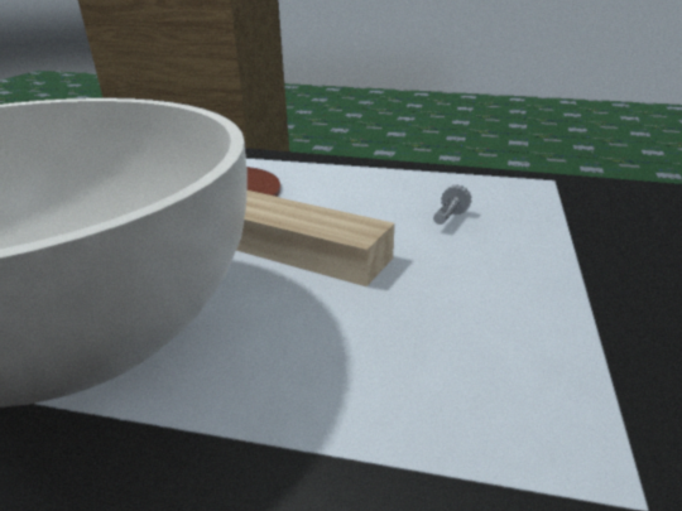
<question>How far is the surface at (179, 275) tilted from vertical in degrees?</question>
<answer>12°</answer>
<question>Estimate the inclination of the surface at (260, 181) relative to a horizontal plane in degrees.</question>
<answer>0°</answer>
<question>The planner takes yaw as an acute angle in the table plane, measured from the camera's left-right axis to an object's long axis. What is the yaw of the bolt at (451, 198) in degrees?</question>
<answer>61°</answer>
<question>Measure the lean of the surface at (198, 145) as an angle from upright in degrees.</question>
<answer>6°</answer>
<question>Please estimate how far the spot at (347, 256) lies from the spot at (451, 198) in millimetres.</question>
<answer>101 millimetres</answer>
